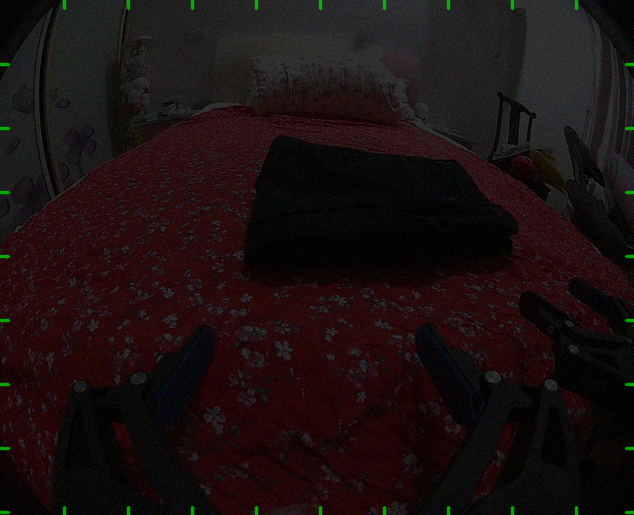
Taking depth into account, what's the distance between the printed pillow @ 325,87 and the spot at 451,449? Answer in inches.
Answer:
45.3
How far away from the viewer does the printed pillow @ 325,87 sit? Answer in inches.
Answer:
34.1
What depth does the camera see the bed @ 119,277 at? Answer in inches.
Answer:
6.3
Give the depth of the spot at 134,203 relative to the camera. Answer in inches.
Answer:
10.8
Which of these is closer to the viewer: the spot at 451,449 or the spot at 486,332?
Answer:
spot at 451,449
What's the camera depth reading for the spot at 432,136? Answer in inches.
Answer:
39.9
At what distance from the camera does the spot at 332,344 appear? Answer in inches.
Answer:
4.7
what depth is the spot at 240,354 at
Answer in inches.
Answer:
4.3
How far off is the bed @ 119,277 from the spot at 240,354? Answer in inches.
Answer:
5.8
